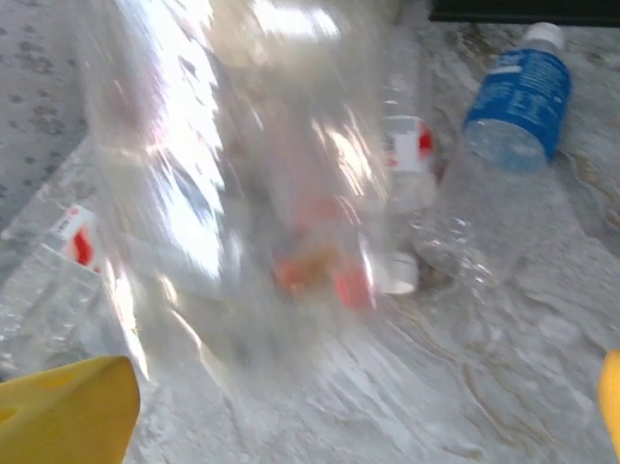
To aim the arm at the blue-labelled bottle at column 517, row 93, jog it 10.3 centimetres to the right and 0.3 centimetres up.
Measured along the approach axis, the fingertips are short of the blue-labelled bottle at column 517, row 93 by 24.3 centimetres.
